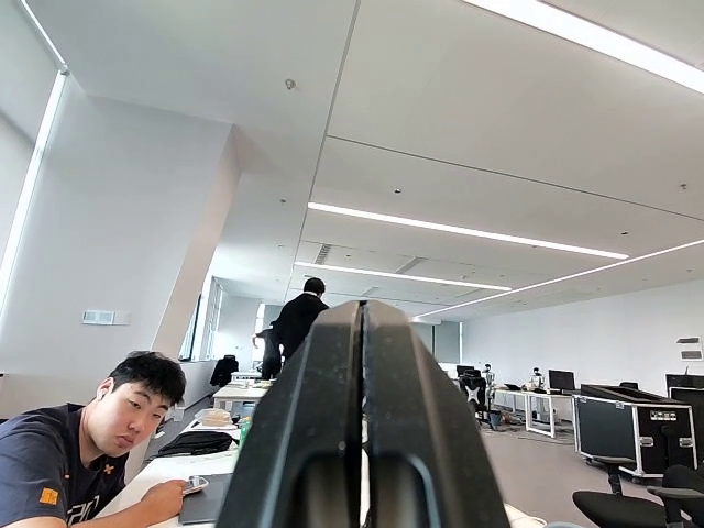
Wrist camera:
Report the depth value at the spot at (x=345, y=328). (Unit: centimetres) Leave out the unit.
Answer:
7.4
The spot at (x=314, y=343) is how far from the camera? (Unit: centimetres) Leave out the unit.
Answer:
7.0
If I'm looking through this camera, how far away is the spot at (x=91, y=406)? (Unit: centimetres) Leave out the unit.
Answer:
87.6
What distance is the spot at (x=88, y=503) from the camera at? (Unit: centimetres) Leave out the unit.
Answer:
84.1
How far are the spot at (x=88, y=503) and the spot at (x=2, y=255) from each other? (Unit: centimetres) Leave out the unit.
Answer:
182.5
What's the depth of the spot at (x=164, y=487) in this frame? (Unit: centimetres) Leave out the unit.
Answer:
87.1
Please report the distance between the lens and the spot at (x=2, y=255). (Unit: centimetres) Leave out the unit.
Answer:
185.9
